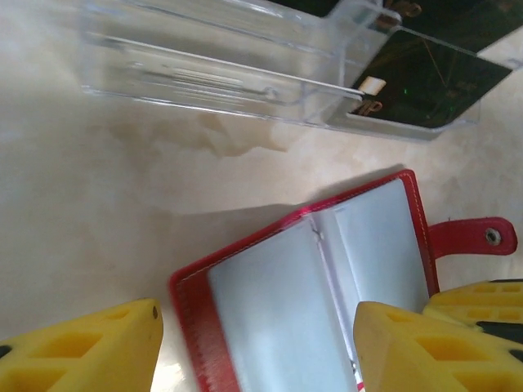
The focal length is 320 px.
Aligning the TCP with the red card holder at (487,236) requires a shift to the right.
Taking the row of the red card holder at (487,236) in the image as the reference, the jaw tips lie below it.
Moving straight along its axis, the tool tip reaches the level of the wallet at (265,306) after 38 millimetres.
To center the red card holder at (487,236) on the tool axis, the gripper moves 127 millimetres to the right and 25 millimetres down.
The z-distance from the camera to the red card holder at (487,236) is 177 millimetres.
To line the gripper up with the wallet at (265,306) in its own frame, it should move 3 millimetres to the right and 34 millimetres down.
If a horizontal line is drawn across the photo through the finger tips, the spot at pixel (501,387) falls below it.
